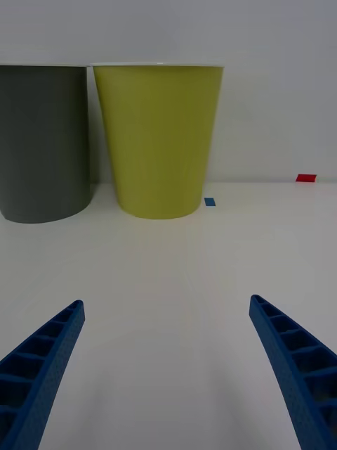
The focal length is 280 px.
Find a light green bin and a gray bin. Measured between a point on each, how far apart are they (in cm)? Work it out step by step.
Light green bin: pixel (157, 140), depth ≈ 39.1 cm
Gray bin: pixel (42, 140), depth ≈ 38.5 cm
Gap in the image plane ≈ 16.2 cm
Depth gap = 39.1 - 38.5 = 0.6 cm
Total distance = √(gap in the image plane² + depth gap²) = √(16.2² + 0.6²) = 16.2 cm
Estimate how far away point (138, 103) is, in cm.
36.3
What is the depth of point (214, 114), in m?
0.423
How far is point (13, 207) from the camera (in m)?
0.428
